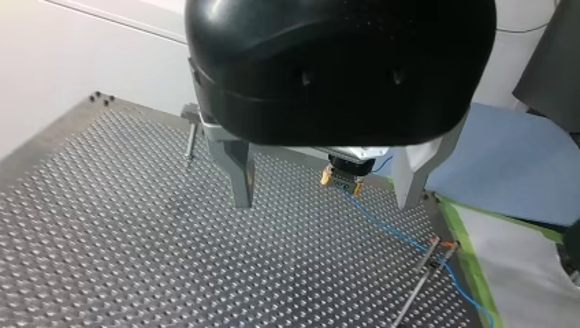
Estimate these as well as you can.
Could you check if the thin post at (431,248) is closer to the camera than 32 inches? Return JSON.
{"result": true}
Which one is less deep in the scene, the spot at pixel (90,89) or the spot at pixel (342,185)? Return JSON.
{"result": "spot at pixel (342,185)"}
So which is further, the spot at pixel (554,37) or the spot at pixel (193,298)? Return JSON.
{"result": "spot at pixel (554,37)"}
